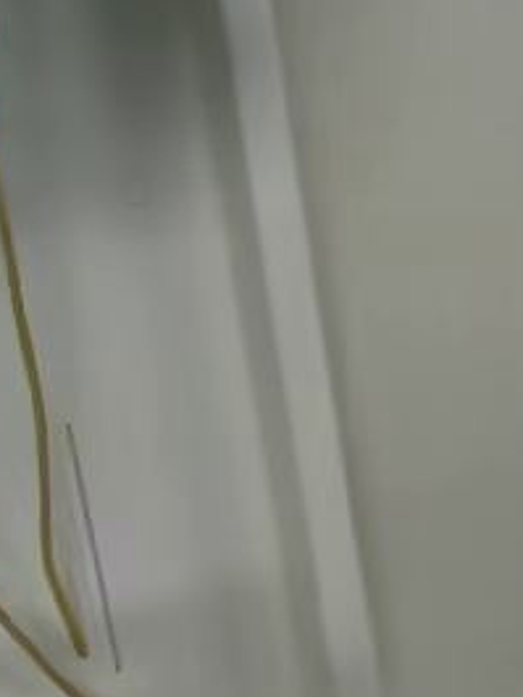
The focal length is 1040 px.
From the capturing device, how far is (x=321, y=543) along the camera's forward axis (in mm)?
305

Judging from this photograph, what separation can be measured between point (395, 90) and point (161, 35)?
0.229ft

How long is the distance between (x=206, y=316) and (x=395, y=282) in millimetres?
60

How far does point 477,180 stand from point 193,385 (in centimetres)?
10.7

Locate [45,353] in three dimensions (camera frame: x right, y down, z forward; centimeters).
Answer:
(-5.9, 0.2, 28.6)

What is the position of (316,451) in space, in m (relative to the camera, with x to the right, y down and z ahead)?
(0.016, 0.030, 0.301)

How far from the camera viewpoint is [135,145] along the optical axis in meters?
0.288

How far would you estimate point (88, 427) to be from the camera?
0.947 feet

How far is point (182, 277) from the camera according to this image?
11.50 inches

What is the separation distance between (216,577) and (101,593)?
3.3 cm

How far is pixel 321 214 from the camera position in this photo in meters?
0.307

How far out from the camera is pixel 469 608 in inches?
12.66

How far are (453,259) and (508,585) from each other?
0.346 ft

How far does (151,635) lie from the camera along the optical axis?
294 mm

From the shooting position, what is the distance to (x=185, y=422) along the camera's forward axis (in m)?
0.294

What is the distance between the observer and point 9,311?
0.930 ft

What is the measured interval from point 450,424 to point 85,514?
11.4 cm

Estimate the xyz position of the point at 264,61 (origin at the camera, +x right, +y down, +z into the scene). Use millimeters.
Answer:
(1, -73, 272)
